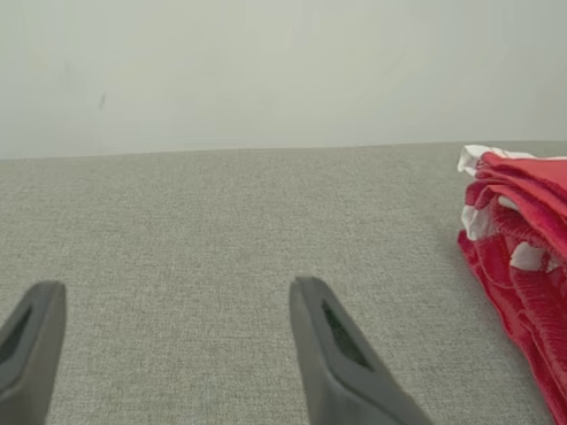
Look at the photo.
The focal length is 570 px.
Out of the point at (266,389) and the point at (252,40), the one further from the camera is the point at (252,40).
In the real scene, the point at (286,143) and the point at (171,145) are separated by 132 millimetres, point to point.
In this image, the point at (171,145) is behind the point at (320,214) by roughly 287 millimetres.
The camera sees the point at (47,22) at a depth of 582 millimetres.
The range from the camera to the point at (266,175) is 429 millimetres.
